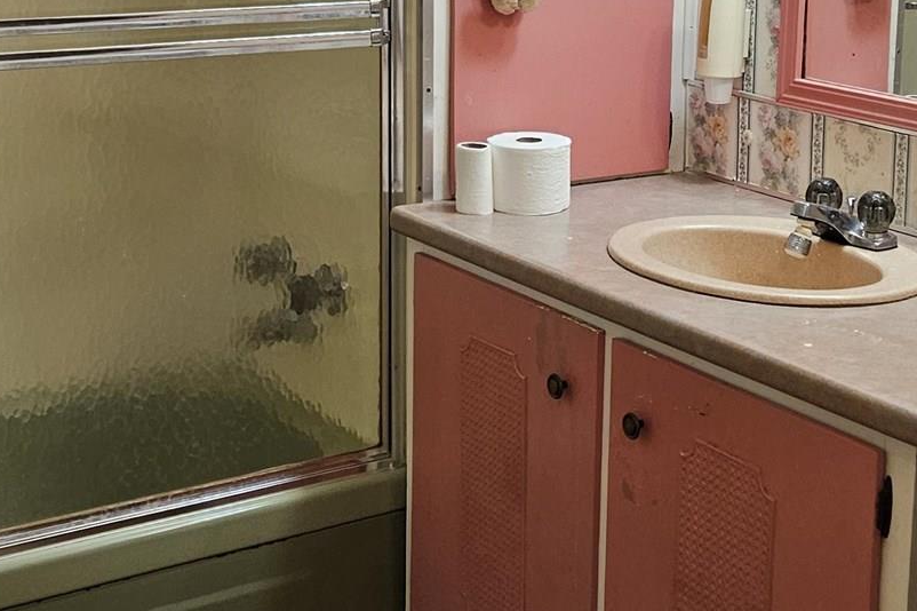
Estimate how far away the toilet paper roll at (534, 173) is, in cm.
267.9
